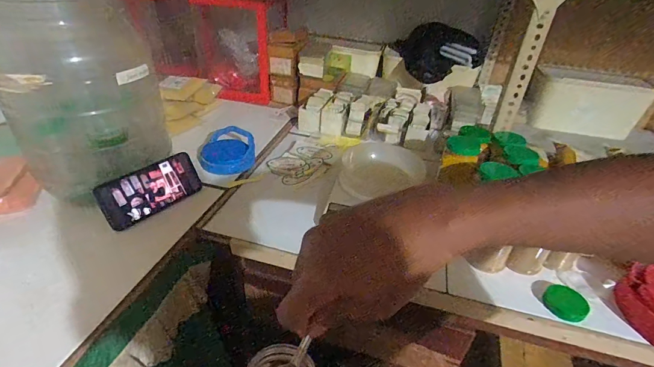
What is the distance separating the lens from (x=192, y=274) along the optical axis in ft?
1.799

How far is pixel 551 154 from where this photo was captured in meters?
0.784

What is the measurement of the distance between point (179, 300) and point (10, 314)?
194 mm

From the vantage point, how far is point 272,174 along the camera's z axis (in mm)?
710

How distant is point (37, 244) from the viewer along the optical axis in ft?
1.660

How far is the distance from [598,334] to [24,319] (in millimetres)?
724

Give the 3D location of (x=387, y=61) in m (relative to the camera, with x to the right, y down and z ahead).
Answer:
(0.185, -0.373, 1.037)

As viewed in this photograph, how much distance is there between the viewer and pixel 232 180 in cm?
67.7

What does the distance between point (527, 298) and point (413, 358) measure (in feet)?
0.786

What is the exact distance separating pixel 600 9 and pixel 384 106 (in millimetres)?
526

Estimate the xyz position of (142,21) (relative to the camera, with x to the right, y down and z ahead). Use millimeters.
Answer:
(-503, -441, 926)

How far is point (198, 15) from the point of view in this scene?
3.012ft

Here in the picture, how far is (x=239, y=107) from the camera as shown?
0.926 m

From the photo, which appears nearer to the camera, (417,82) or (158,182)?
(158,182)

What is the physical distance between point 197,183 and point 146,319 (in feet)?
0.806

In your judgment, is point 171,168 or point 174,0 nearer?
point 171,168

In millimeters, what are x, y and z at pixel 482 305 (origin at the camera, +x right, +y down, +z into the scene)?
(217, 171, 476)

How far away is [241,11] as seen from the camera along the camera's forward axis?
2.912 ft

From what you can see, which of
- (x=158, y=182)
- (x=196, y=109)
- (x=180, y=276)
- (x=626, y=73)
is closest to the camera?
(x=180, y=276)

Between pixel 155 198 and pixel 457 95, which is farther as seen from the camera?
pixel 457 95

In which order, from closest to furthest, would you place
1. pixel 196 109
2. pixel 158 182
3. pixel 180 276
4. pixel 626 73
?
pixel 180 276, pixel 158 182, pixel 196 109, pixel 626 73

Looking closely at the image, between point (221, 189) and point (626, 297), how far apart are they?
0.652m

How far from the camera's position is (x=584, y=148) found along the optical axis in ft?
2.849
